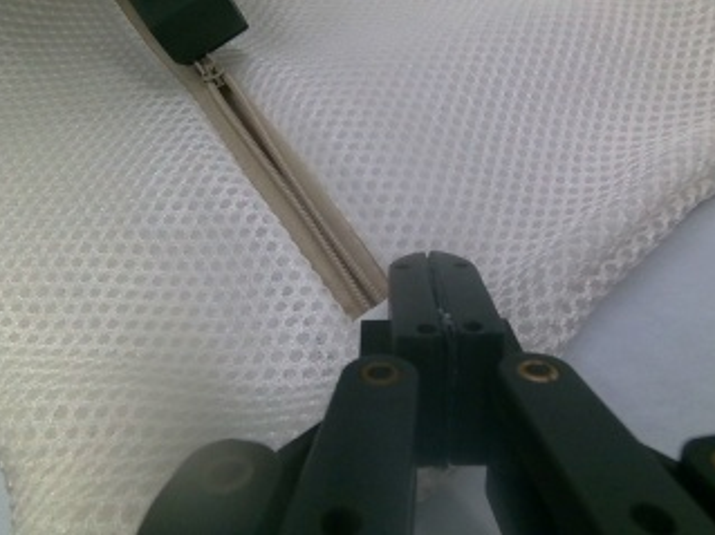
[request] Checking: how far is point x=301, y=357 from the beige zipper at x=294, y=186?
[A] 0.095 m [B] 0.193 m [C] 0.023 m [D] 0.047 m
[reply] D
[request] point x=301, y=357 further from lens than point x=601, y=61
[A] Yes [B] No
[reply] B
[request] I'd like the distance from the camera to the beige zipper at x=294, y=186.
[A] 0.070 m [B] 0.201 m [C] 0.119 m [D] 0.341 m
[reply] C
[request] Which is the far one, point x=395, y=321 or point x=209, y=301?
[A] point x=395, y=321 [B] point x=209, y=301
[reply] B
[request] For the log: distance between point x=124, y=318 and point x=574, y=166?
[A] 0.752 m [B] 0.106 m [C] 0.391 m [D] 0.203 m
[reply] B
